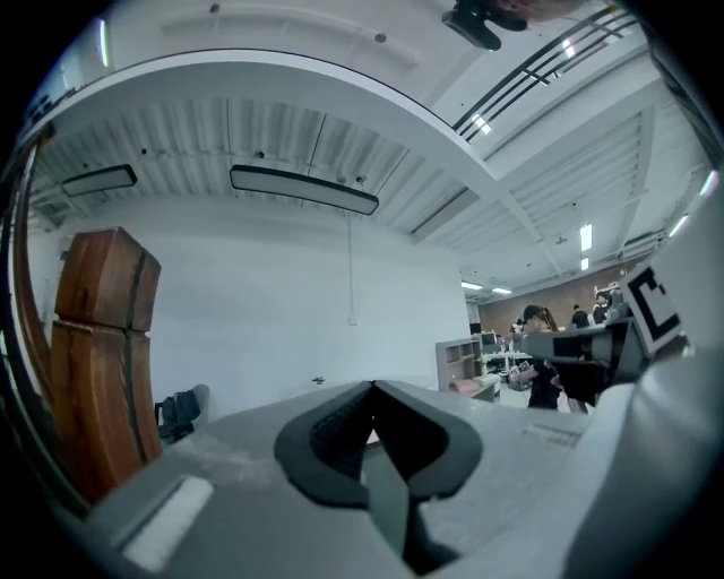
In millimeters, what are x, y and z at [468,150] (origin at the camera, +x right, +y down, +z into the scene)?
(805, -1111, 983)

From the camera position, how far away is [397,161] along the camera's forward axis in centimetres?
126.9

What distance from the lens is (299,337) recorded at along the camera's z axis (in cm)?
138.0

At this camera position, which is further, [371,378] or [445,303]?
[445,303]

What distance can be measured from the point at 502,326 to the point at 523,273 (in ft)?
6.329

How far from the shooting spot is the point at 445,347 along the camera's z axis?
75.46 inches

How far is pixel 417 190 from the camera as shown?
1601mm

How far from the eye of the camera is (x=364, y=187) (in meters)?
1.550

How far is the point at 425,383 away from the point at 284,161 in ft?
8.840

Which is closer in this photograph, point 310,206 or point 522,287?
point 310,206

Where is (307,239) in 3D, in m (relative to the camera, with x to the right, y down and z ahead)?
(-0.598, -0.547, 1.644)

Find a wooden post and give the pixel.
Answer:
[102,363]

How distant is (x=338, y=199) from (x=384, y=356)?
59.76 inches

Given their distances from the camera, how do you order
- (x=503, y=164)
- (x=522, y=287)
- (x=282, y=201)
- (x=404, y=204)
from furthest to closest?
(x=522, y=287) → (x=404, y=204) → (x=282, y=201) → (x=503, y=164)

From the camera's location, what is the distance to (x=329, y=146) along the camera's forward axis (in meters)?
1.110

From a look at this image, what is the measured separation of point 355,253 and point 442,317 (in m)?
1.451

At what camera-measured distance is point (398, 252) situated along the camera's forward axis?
2.153 metres

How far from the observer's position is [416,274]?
7.225 feet
